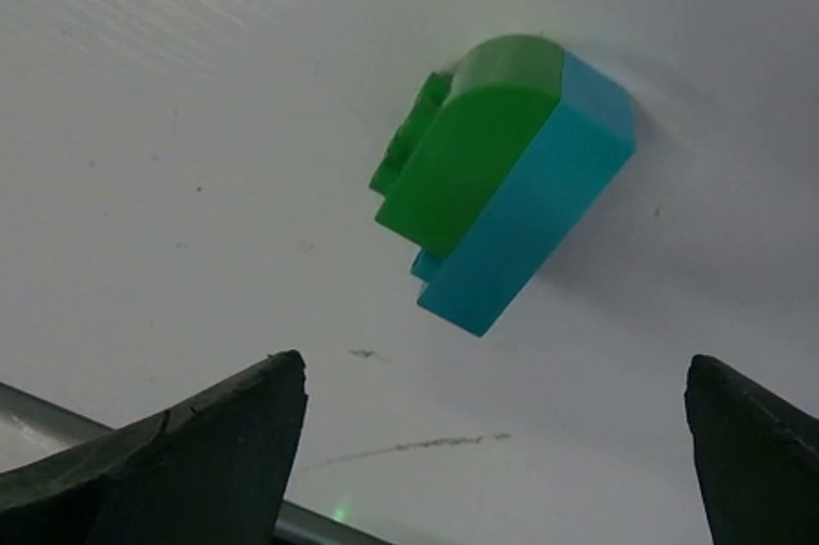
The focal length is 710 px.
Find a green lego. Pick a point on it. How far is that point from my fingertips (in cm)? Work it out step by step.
Where the fingertips would meet: at (492, 369), depth ≈ 14.9 cm
Green lego: at (473, 120), depth ≈ 14.5 cm
Forward = object depth − fingertip depth = 14.5 − 14.9 = -0.4 cm
Right of the fingertips ≈ -0.4 cm
Down from the fingertips ≈ -5.1 cm
Straight-line distance = √(forward² + right² + down²) = √((-0.4)² + (-0.4)² + (-5.1)²) = 5.1 cm
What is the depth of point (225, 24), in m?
0.17
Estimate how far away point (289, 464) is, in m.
0.14
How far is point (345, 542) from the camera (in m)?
0.29
